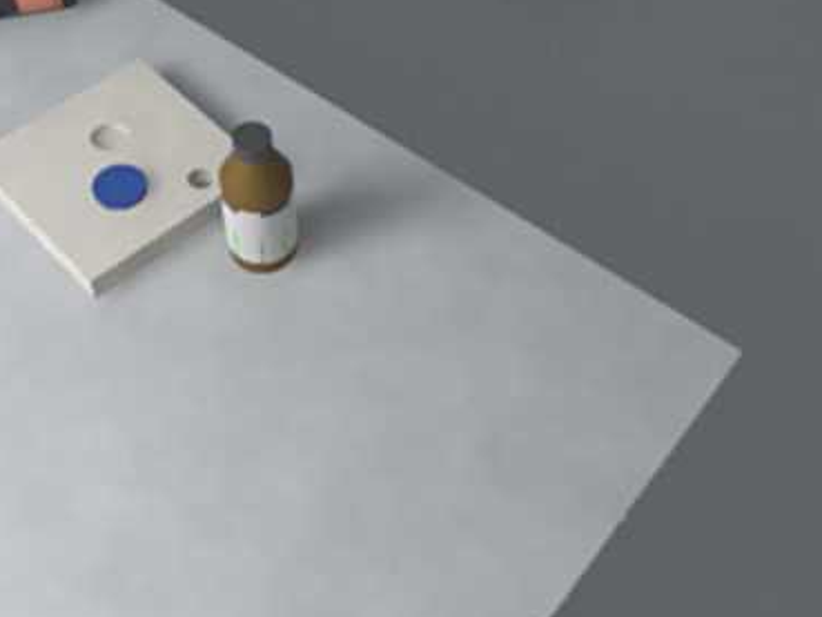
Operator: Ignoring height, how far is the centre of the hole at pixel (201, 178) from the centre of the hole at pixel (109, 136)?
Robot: 95 millimetres.
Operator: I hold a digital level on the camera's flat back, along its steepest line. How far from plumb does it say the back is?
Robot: 55°.
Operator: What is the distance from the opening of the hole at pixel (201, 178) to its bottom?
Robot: 17 millimetres.
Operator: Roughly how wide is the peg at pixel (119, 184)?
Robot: 46 millimetres.
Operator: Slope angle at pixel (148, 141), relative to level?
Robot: 0°.
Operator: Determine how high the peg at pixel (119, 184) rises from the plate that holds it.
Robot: 6 millimetres.
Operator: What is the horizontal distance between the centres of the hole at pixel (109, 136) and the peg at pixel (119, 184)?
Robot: 62 millimetres.
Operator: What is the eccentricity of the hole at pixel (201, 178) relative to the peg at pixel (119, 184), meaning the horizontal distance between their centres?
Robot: 68 millimetres.
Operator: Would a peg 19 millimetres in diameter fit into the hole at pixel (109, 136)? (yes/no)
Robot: Yes.
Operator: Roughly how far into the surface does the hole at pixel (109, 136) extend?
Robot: 8 millimetres.
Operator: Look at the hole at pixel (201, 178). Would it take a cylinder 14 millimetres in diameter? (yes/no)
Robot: Yes.
